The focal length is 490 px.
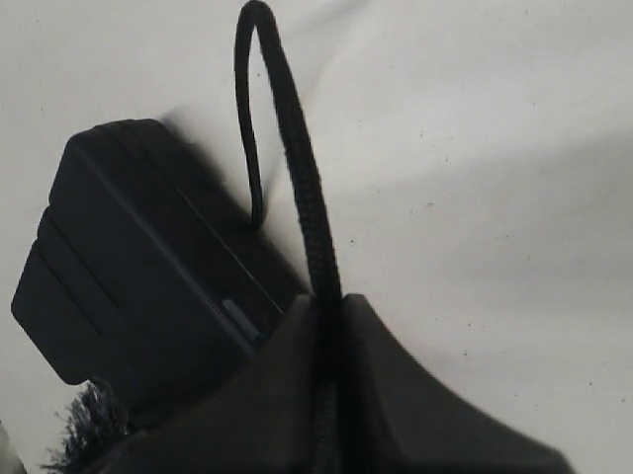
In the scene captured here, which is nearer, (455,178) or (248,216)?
(455,178)

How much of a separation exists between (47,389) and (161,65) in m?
0.43

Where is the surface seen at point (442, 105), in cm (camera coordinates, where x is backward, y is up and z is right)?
(-20.3, 4.7, 5.3)

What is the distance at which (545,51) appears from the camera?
0.18 metres

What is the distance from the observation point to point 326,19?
21.8 centimetres

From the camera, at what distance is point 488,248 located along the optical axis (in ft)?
0.70

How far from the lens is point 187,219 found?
0.25 meters

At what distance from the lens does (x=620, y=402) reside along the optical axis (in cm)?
20.3

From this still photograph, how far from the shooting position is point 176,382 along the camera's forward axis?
0.27 metres

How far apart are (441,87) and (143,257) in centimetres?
16.5

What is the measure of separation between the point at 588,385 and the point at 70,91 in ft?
1.16

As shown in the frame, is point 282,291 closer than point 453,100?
No

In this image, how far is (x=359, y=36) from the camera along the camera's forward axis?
21.2cm

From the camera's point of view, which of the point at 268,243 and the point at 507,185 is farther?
the point at 268,243

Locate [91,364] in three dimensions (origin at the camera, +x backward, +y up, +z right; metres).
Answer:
(-0.320, -0.096, -0.146)

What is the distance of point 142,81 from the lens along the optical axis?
11.73 inches

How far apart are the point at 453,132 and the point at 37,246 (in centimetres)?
25.8

